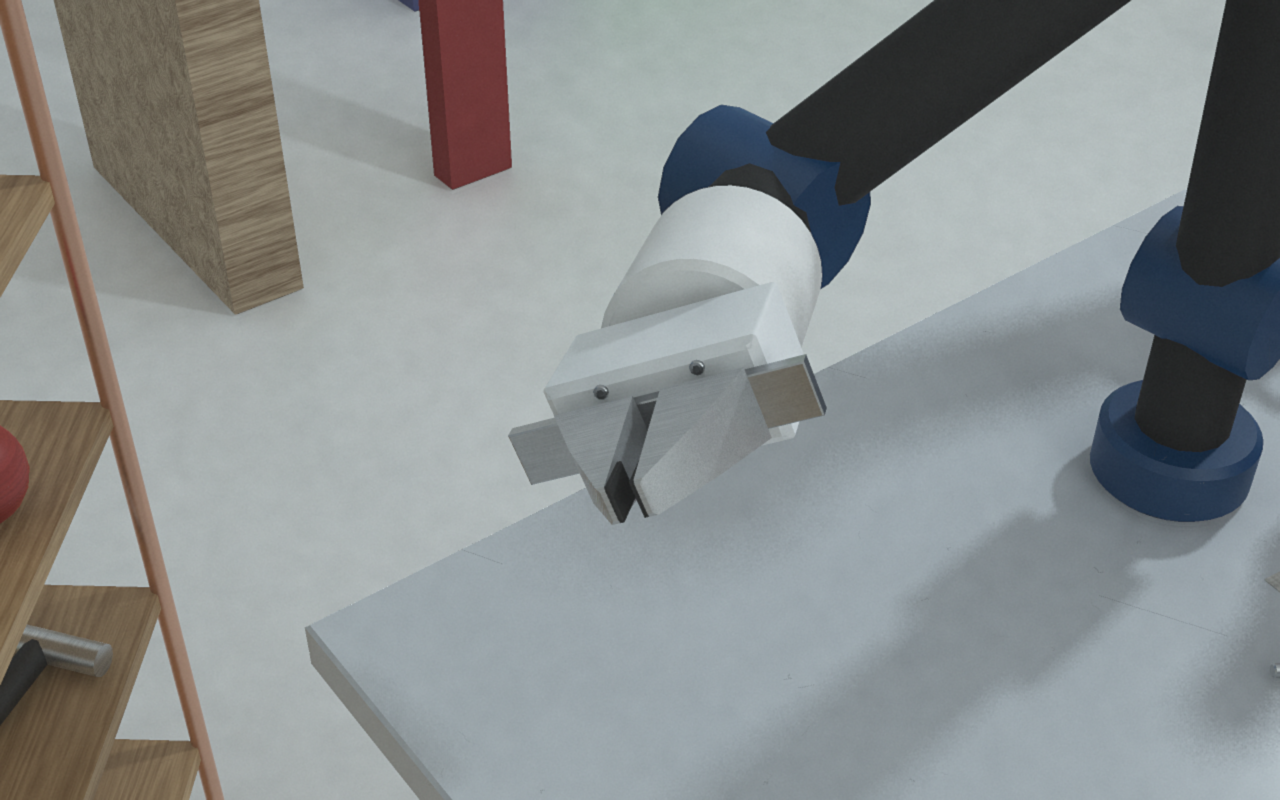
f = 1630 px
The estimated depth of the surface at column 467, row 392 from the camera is 223 cm.
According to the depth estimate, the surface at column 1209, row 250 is 73 cm from the camera.
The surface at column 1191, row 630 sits 75 cm from the camera.
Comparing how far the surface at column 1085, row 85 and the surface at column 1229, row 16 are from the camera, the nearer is the surface at column 1229, row 16.
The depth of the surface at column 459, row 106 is 256 cm.
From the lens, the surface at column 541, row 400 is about 222 cm away.
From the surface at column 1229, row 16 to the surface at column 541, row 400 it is 161 cm.
